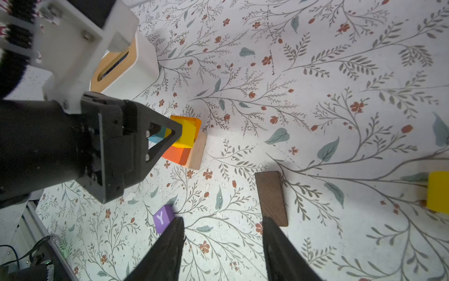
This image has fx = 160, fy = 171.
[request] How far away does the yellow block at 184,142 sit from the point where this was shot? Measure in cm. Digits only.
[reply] 22.2
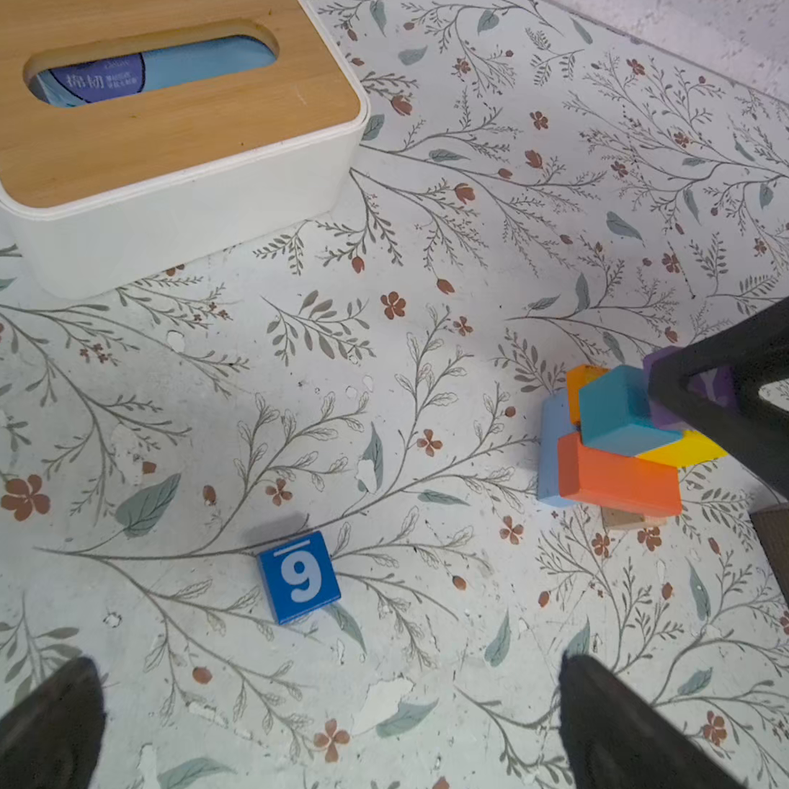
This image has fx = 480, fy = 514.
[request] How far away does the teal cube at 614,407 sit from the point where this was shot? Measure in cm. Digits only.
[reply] 22.1
